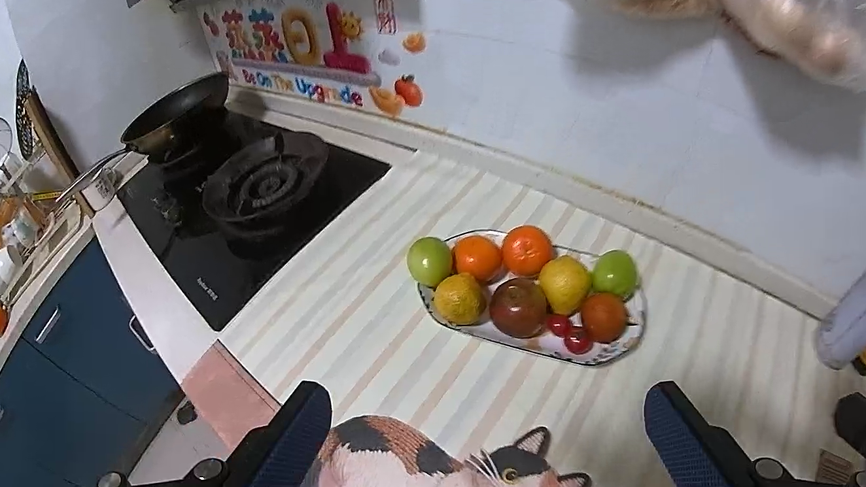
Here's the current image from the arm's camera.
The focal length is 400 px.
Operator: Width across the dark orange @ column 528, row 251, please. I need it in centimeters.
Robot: roughly 6.1 centimetres
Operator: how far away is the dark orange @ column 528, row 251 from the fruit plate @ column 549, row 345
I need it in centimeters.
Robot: It's about 11.3 centimetres.
